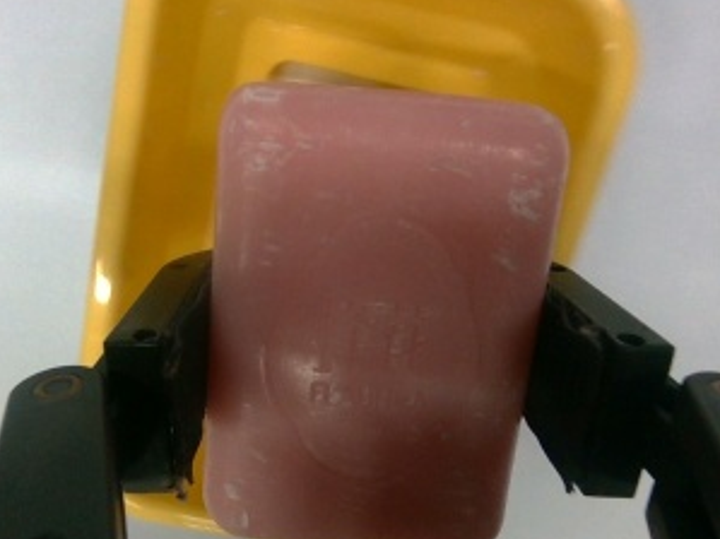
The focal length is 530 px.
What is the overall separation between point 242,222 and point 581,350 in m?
0.047

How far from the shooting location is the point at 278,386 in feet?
0.241

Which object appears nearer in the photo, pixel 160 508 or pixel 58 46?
pixel 160 508

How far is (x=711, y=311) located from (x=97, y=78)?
172 millimetres

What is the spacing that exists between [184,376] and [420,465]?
0.118 ft

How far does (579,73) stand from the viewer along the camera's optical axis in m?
0.102

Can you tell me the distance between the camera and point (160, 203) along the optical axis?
10.9cm

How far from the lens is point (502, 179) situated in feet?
0.225

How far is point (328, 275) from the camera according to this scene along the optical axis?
0.226ft

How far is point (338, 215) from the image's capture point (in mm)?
67

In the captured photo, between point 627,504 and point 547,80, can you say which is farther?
point 627,504

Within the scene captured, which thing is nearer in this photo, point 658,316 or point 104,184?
point 104,184

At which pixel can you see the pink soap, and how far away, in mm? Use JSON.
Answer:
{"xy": [388, 316], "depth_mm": 71}

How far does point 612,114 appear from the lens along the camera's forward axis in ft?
0.328

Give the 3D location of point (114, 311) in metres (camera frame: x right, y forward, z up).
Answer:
(-0.051, 0.104, -0.009)

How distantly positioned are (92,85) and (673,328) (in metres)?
0.166

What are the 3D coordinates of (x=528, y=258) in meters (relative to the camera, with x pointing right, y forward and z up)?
(0.022, 0.072, 0.001)

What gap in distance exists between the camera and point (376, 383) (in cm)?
7.3

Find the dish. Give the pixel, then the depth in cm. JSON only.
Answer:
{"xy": [160, 123], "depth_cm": 10.2}
